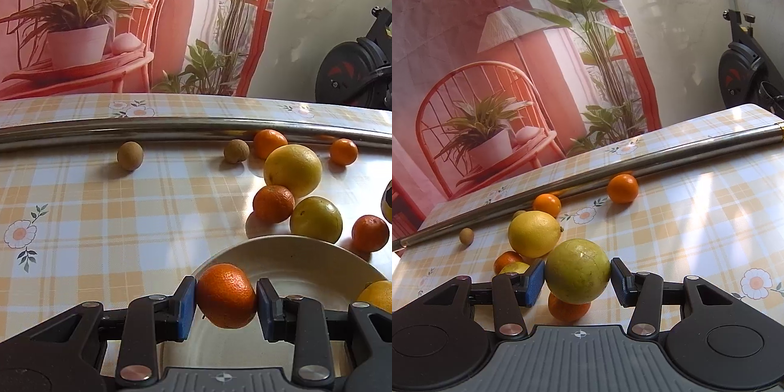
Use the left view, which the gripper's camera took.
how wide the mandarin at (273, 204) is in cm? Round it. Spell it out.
four centimetres

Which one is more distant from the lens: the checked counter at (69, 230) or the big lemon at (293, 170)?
the big lemon

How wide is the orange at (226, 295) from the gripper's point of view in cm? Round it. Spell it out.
three centimetres

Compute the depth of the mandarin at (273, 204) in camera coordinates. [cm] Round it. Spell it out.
twenty-seven centimetres

